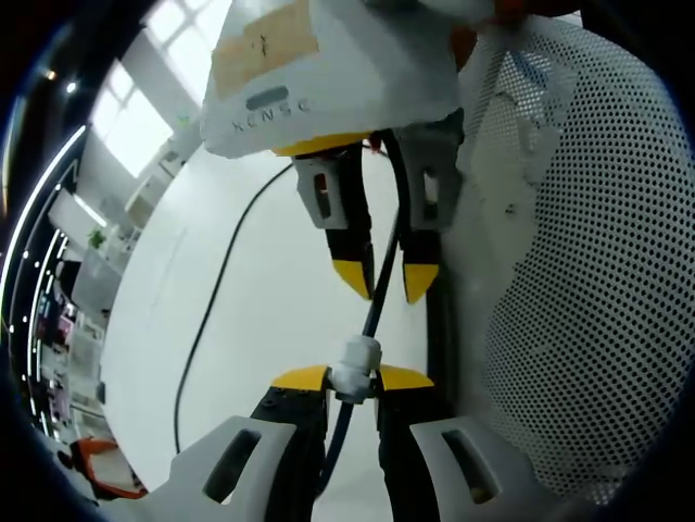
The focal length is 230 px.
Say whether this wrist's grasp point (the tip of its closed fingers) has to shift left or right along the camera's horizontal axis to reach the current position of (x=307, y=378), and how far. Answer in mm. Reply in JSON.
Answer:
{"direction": "left", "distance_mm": 22}

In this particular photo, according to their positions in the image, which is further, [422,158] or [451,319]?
[451,319]

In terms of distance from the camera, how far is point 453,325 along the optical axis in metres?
0.187

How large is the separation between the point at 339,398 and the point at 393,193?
0.834ft

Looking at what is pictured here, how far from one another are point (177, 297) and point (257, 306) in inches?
9.52

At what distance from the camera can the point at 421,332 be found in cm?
19.3

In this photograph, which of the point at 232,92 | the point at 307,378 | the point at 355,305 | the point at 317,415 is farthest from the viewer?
the point at 355,305

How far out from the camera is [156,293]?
0.407m

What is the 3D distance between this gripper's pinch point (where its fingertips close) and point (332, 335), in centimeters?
10.9

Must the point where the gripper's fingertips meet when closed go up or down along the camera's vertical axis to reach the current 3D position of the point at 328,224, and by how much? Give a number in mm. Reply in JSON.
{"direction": "up", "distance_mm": 80}

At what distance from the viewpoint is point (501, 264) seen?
0.169 meters

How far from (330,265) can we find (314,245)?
43 mm

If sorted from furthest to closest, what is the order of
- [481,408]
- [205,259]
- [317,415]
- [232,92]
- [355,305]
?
[205,259], [355,305], [481,408], [317,415], [232,92]

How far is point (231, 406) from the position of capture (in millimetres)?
214

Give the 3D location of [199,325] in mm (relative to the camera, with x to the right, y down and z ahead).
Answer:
(-240, 98, 297)

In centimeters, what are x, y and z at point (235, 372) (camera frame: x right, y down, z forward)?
(-14.4, 13.5, 23.6)

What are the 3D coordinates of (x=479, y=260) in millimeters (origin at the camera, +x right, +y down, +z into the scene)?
(121, -3, 192)

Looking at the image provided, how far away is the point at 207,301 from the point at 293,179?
0.842 ft

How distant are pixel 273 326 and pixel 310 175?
0.643 ft

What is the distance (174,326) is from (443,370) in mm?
436

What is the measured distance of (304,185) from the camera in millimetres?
116

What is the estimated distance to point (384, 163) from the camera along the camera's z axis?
32.2 cm

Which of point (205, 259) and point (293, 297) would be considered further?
point (205, 259)

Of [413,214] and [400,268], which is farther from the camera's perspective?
[400,268]

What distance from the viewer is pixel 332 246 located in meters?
0.139

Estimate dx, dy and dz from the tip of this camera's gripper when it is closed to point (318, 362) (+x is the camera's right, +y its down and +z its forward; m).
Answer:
(-0.035, 0.040, 0.096)

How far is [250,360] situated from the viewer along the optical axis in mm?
238
